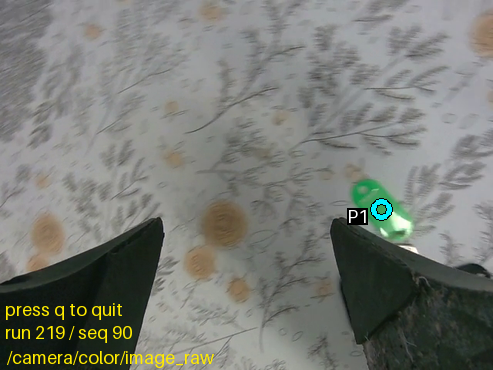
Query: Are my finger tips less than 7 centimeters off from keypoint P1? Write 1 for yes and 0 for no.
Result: 0
